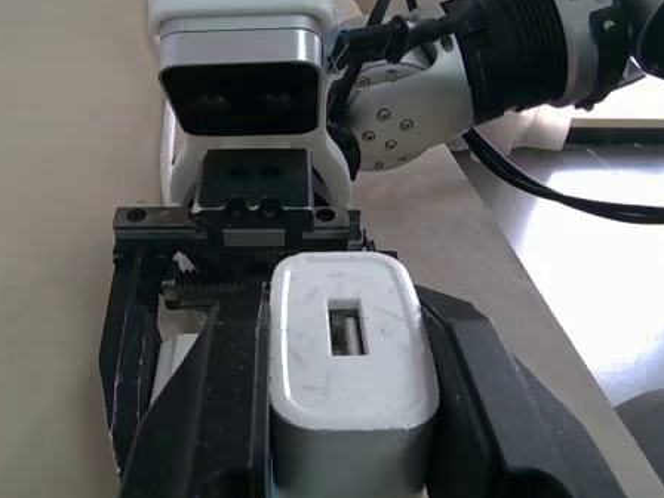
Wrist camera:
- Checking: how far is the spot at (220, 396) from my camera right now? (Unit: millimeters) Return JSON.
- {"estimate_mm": 69}
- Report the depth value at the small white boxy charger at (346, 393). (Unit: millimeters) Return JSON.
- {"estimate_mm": 74}
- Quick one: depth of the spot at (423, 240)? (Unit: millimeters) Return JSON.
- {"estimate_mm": 277}
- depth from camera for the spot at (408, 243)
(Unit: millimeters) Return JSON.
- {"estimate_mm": 275}
